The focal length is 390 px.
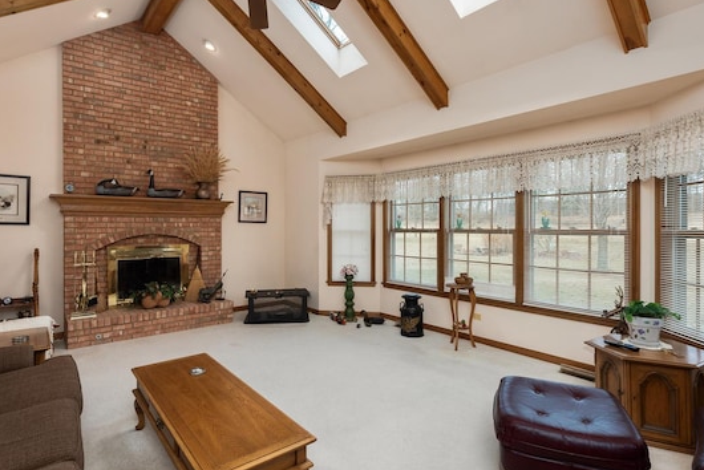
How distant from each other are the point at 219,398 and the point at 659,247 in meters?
3.73

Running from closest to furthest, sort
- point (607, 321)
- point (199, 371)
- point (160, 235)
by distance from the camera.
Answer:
point (199, 371)
point (607, 321)
point (160, 235)

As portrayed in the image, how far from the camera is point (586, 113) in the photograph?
3.81 meters

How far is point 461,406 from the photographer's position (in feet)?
9.86

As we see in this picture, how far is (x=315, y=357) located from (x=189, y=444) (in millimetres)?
2442

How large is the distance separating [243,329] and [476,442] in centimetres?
345

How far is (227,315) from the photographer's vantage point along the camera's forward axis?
5.45 metres

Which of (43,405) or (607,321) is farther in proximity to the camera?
(607,321)

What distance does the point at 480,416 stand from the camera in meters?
2.86

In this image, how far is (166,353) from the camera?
4.10 meters

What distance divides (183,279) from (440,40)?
4568 mm

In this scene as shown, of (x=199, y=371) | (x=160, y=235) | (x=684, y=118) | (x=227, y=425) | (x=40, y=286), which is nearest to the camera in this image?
(x=227, y=425)

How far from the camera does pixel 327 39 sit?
4.83 m

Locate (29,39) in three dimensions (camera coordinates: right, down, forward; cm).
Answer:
(-358, -217, 410)

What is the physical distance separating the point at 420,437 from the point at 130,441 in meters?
1.88

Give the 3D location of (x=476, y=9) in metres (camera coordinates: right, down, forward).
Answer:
(1.08, -1.97, 3.53)

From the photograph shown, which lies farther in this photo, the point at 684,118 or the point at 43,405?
the point at 684,118

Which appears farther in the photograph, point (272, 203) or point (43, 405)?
point (272, 203)

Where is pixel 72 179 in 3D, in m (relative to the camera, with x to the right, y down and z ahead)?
(-3.54, -0.70, 4.66)

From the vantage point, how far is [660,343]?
113 inches

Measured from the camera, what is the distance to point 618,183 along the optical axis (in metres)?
3.76

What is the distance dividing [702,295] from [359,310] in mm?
3914

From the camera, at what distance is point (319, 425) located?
2.66 metres
